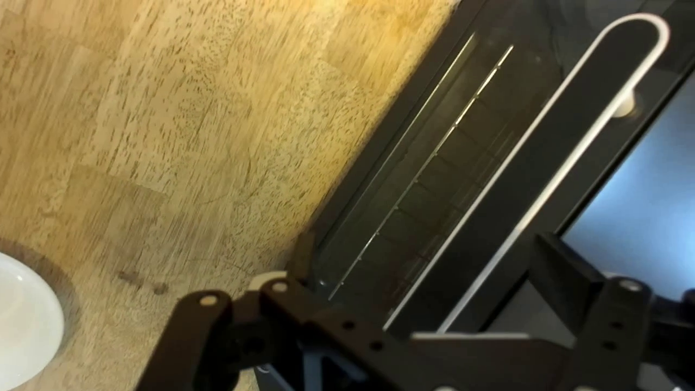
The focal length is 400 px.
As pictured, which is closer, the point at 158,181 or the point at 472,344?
the point at 472,344

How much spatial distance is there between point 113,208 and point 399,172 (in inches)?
9.19

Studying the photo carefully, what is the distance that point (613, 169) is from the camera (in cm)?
17.7

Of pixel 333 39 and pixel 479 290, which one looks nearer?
pixel 479 290

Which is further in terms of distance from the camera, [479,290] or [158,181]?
[158,181]

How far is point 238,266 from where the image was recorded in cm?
37.2

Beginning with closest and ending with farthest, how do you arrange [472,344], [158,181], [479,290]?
[472,344], [479,290], [158,181]

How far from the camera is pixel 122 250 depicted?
0.332 m

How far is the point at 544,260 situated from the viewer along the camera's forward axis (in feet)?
0.487

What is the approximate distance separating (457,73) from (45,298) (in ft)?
1.161

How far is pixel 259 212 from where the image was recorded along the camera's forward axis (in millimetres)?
358

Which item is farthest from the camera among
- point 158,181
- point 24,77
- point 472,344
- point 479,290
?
point 158,181

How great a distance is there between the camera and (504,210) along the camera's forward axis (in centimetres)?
18.2

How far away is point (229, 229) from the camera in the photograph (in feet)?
1.166

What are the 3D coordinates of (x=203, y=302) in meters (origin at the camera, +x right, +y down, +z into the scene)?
(-0.039, 0.027, 0.105)

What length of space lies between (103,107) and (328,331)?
280 millimetres

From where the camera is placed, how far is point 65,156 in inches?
11.50

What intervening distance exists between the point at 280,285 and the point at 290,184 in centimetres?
24.6

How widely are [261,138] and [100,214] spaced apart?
14.0cm

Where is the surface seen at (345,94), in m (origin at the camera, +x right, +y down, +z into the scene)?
(-0.004, -0.089, 0.339)

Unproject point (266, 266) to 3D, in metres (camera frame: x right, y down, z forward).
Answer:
(-0.080, 0.065, 0.382)

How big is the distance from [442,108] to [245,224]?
0.647 ft

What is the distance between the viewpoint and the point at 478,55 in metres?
0.305
